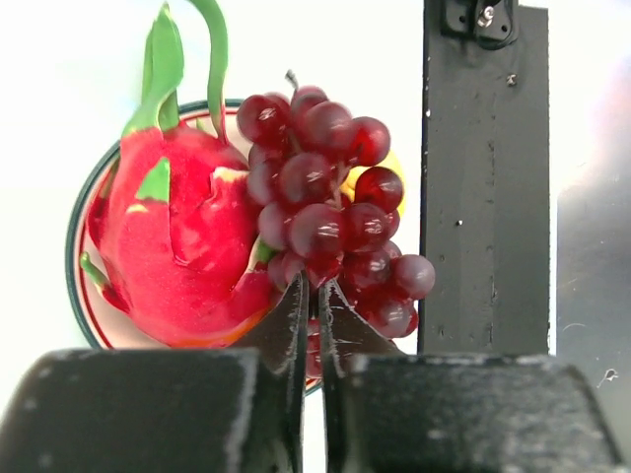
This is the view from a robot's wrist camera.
camera range to the point at (x=41, y=96)	23.5 cm
the point at (x=189, y=428)–the point at (x=38, y=296) distance	25.7 cm
Distance (the point at (x=6, y=137), the point at (x=578, y=336))	45.3 cm
lens-to-point at (x=6, y=137) distance	23.0 cm
the point at (x=38, y=296) depth estimate	23.2 cm
closer to viewer the point at (x=137, y=182) vs the point at (x=189, y=428)	the point at (x=189, y=428)
